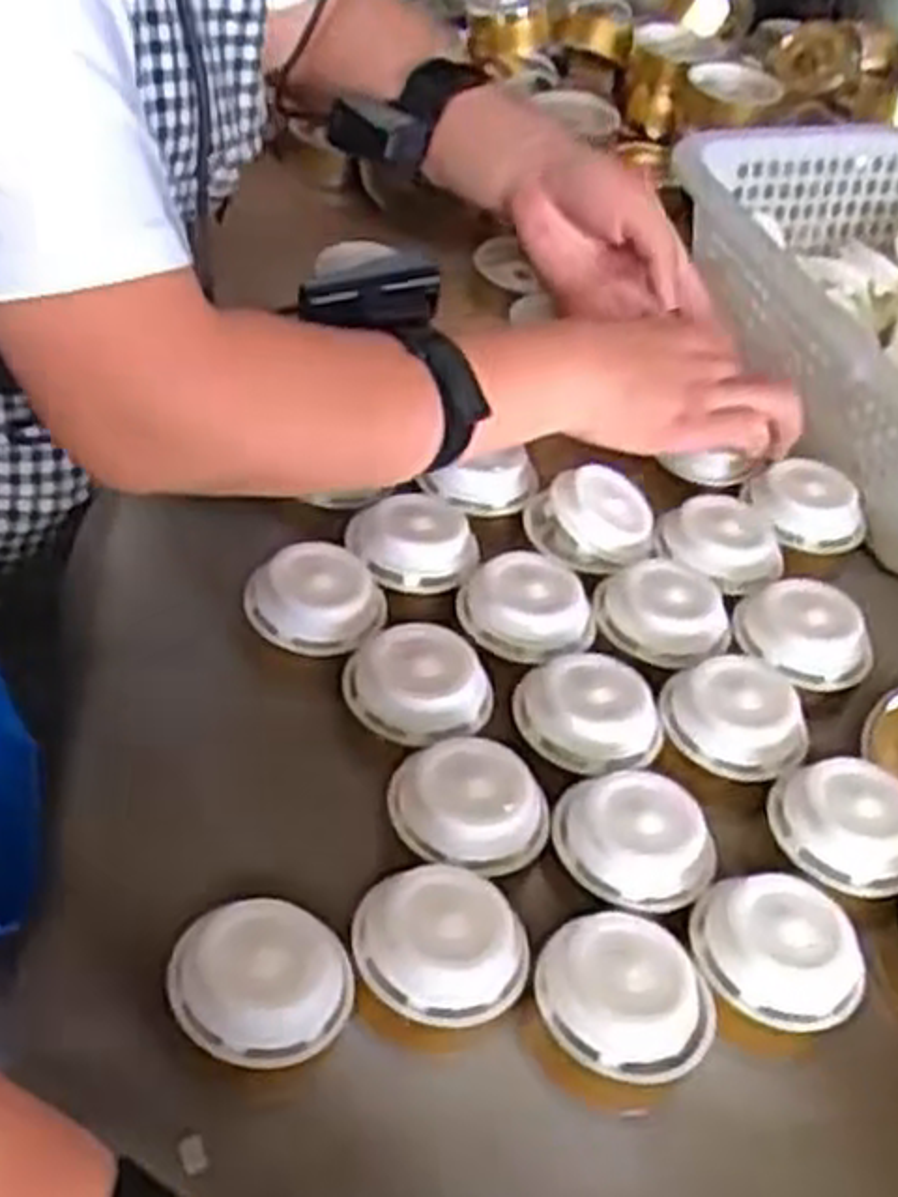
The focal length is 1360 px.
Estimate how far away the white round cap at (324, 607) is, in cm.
65.2
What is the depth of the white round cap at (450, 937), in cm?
51.8
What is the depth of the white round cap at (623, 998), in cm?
50.5
